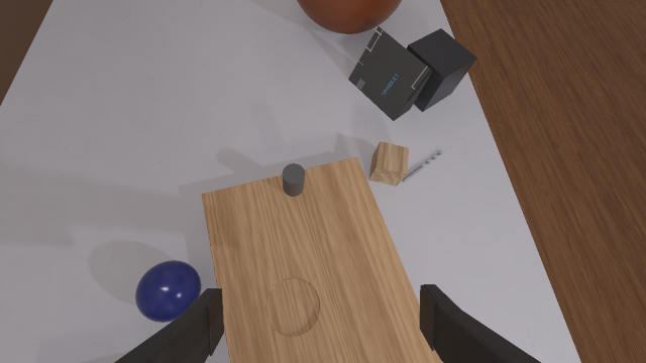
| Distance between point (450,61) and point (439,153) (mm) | 98 |
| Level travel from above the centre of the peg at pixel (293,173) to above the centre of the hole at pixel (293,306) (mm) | 100 |
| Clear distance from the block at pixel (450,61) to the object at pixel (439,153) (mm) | 55 |
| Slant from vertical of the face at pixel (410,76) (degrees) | 26 |
